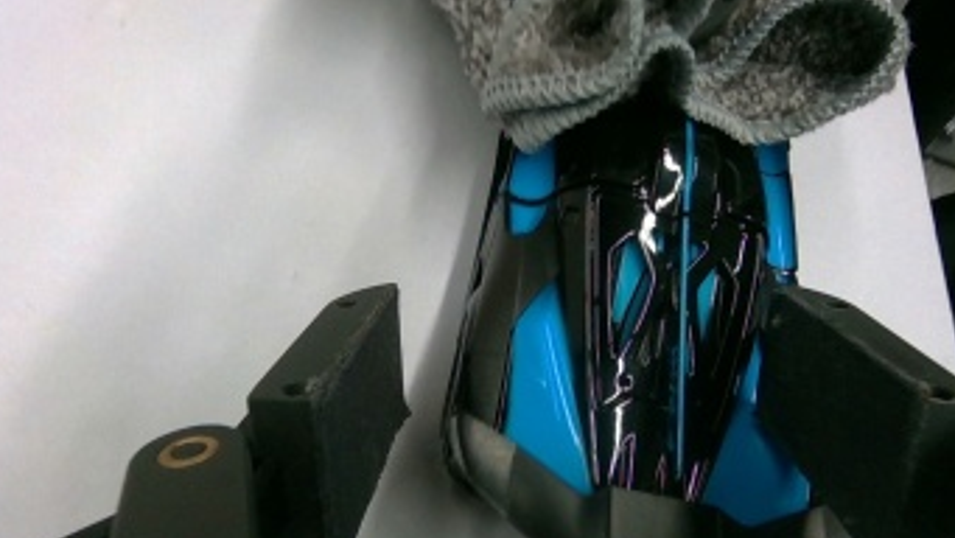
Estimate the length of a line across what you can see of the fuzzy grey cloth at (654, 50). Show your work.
True size: about 8.5 cm
Edge pixels: (463, 50), (905, 50)
Size in pixels = 905 - 463 = 442 px
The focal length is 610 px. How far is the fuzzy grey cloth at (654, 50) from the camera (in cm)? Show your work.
Depth = focal length * true size / size in pixels = 610 * 8.5 / 442 = 11.7 cm
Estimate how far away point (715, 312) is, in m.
0.09
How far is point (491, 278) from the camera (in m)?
0.10
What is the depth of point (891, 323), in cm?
15.5
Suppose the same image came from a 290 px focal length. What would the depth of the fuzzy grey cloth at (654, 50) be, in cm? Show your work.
Depth = focal length * true size / size in pixels = 290 * 8.5 / 442 = 5.6 cm
